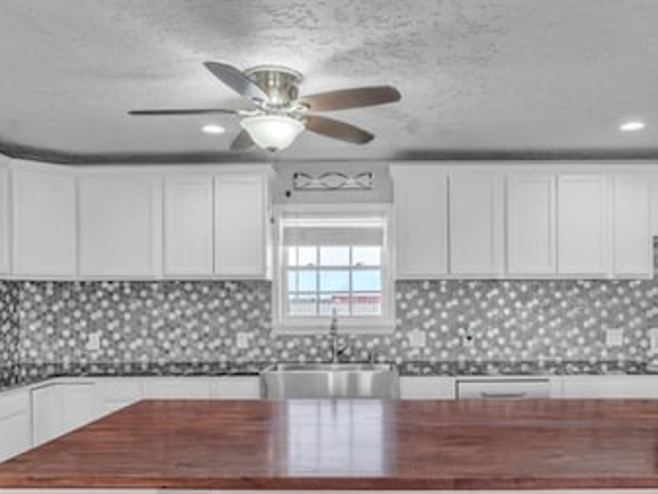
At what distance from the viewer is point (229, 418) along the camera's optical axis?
7.64 ft

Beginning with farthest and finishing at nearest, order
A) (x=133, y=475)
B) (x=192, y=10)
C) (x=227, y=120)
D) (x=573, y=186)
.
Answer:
(x=573, y=186), (x=227, y=120), (x=192, y=10), (x=133, y=475)

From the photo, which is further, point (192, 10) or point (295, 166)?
point (295, 166)

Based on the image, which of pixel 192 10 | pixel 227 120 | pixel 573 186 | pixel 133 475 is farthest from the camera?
pixel 573 186

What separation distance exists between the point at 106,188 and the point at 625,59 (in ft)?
10.9

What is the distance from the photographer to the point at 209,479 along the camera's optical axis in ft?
5.08

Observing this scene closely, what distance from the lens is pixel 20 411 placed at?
3.86m

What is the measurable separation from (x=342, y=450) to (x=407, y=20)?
1.50 meters

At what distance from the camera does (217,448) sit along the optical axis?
1854 millimetres

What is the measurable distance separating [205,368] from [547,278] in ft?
7.91

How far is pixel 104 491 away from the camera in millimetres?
1624

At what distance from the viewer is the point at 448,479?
1514 mm

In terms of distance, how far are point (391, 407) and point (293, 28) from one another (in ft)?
4.67

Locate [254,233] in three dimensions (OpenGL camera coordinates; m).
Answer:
(-0.49, 0.08, -4.57)

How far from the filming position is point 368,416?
2.32 metres

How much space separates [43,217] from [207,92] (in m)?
1.93

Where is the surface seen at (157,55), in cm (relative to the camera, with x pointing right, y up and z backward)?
(-67, 75, -279)

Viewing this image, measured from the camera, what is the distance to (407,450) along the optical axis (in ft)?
5.88

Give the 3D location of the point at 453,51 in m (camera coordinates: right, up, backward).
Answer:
(0.50, 0.76, -2.71)

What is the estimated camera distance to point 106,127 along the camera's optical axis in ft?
12.9

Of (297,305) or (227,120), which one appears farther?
(297,305)

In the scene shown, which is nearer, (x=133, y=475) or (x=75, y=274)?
(x=133, y=475)

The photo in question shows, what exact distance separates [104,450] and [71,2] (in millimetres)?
1456
